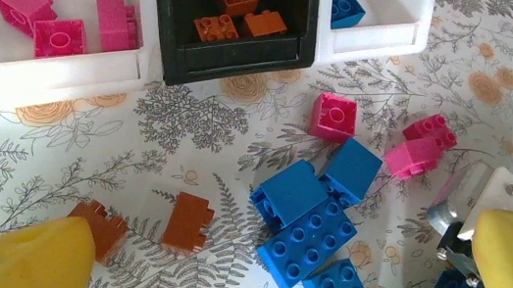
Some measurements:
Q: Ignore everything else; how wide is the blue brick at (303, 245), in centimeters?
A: Probably around 3.1 centimeters.
